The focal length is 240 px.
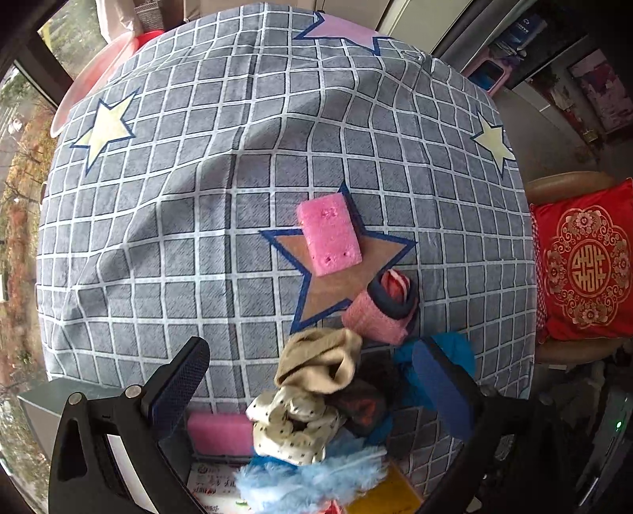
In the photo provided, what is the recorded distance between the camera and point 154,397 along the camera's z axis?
6.1 cm

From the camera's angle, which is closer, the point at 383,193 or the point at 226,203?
the point at 226,203

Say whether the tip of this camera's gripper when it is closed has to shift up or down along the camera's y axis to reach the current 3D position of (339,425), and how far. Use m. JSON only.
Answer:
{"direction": "down", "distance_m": 0.096}

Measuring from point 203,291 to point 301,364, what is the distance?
11.8 cm

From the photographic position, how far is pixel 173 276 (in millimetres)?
215

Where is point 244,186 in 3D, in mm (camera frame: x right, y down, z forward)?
(-67, -85, 230)

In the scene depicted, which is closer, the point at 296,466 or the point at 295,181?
the point at 296,466

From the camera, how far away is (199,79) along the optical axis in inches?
8.26

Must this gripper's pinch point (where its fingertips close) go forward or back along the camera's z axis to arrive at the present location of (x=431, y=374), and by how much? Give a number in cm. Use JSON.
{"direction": "back", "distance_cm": 4.4}

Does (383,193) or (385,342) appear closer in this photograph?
(385,342)

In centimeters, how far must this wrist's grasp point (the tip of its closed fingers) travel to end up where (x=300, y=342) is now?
6.5

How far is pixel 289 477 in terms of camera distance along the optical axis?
0.479ft

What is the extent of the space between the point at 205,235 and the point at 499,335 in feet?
1.351

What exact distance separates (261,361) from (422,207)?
246 mm

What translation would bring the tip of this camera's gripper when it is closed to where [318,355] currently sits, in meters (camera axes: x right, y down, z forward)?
(0.006, 0.028, 0.040)

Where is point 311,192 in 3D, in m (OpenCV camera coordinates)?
(0.000, -0.079, 0.240)

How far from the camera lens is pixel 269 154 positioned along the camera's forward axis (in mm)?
226

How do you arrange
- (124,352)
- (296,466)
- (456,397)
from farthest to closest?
(124,352) → (296,466) → (456,397)

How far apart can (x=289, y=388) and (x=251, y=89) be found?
30.7cm

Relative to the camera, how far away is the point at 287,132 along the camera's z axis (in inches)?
8.47

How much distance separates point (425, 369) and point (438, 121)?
344 millimetres

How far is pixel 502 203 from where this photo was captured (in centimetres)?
28.4

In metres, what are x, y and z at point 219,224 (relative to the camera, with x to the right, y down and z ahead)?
(-0.089, -0.044, 0.224)

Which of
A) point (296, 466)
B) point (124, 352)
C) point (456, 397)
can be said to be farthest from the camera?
point (124, 352)

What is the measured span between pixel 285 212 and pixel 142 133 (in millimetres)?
212

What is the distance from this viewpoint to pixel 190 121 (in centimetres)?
21.5

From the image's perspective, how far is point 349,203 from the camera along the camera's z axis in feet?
0.803
